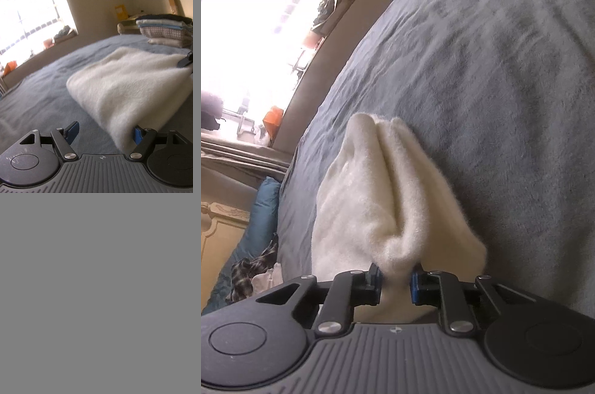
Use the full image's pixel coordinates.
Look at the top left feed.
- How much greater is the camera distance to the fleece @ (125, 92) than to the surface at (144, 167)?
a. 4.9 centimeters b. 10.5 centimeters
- b
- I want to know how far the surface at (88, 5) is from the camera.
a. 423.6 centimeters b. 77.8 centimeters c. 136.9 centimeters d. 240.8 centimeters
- c
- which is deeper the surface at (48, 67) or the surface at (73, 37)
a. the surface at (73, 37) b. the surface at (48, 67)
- a
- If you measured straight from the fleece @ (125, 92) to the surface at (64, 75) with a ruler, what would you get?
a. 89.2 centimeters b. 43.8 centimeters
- b
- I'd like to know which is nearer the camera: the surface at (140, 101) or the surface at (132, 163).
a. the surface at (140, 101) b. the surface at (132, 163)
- b
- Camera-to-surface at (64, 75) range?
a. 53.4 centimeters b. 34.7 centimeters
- a
